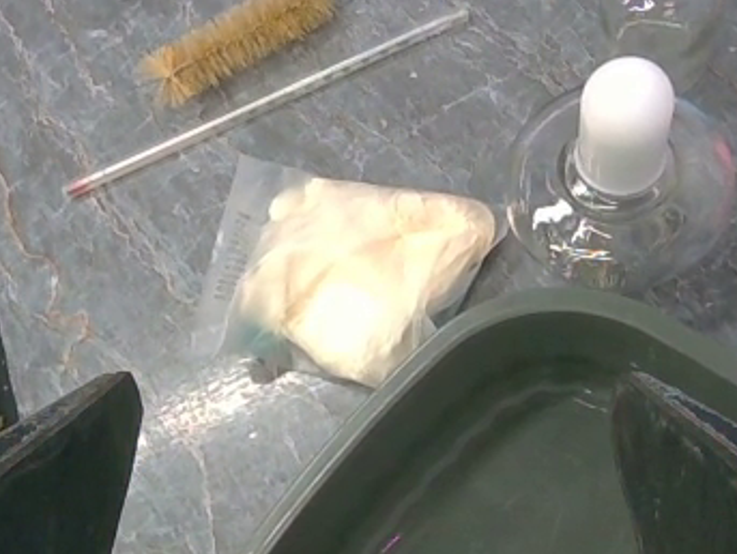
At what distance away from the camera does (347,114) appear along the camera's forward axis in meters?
0.377

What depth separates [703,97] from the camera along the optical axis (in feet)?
1.125

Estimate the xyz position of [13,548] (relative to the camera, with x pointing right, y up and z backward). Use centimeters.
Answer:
(-4.3, -3.3, -10.1)

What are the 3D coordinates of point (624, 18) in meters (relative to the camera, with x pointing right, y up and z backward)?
(0.095, 0.096, -0.309)

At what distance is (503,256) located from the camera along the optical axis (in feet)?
1.113

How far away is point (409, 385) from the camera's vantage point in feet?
0.884

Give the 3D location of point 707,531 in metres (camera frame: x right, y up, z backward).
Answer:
(0.044, -0.033, -0.106)

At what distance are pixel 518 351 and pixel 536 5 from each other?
0.169 metres

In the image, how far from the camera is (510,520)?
0.307 metres

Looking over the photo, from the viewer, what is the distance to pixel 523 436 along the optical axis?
0.314 m

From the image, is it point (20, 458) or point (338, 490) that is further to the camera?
point (338, 490)

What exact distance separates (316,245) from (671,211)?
0.133m

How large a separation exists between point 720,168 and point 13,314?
30.4 cm

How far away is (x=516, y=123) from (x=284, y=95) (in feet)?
0.348

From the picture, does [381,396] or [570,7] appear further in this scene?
[570,7]

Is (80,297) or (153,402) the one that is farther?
(80,297)

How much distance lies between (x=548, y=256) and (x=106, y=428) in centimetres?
19.5

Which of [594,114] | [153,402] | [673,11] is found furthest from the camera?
[153,402]

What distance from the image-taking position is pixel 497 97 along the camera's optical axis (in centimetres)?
36.3

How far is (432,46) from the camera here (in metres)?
0.378

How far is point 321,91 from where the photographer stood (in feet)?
1.258

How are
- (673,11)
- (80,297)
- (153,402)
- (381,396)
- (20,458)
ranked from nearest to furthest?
(20,458) → (381,396) → (673,11) → (153,402) → (80,297)

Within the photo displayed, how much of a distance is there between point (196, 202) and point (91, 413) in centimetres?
26.0
